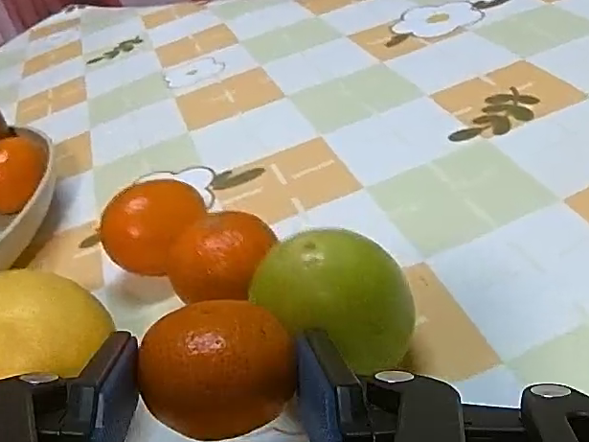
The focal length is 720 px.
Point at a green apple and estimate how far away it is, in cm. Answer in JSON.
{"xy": [333, 286], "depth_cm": 17.8}
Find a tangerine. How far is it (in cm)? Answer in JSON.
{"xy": [216, 368], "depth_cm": 13.4}
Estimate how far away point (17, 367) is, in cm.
18.6
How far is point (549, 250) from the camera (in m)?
0.21
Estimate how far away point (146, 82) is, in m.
0.47
